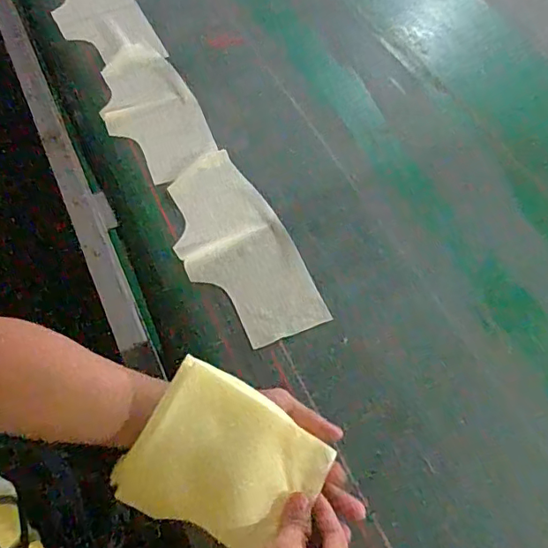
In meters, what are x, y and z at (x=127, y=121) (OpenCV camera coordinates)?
(-0.233, -0.243, 0.752)

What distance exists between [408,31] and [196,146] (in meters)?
0.480

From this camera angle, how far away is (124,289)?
0.665 m

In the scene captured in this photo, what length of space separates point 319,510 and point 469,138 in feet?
2.457

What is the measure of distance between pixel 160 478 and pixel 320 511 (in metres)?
0.140

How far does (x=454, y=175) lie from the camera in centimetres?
97.0

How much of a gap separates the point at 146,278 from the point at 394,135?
540 mm

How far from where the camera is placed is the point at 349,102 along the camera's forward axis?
888mm

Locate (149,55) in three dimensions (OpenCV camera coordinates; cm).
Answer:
(-21.2, -37.4, 80.2)

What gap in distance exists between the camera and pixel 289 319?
2.143 feet

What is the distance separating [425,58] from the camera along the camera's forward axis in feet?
3.052

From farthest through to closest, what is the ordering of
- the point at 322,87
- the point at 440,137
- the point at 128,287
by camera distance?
the point at 440,137 > the point at 322,87 > the point at 128,287

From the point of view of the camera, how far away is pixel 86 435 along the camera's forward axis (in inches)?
17.20

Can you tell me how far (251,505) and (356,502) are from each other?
93 mm

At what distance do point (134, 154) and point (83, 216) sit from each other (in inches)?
5.14

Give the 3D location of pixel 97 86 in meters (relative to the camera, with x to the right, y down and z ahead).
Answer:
(-0.302, -0.322, 0.799)

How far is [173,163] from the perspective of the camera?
0.735 m

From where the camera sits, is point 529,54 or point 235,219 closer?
point 235,219

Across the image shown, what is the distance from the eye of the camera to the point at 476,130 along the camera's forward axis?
969 mm

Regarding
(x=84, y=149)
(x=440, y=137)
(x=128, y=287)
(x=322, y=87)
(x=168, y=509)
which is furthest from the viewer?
(x=440, y=137)

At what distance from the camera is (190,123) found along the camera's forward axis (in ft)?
2.487

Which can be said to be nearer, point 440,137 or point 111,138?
point 111,138

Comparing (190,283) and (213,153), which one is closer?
(190,283)
